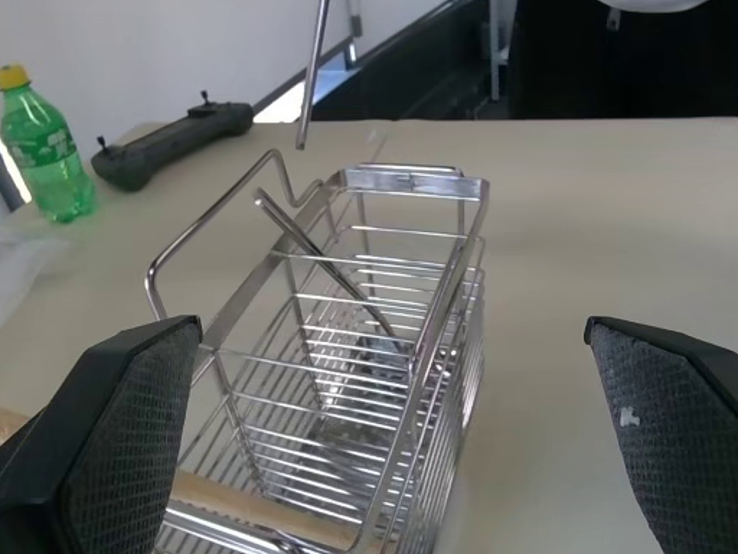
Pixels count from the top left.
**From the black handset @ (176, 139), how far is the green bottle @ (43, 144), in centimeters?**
17 centimeters

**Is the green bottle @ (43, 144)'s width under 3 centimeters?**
No

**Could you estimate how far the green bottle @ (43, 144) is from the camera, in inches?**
23 inches

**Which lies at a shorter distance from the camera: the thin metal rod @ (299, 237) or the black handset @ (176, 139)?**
The thin metal rod

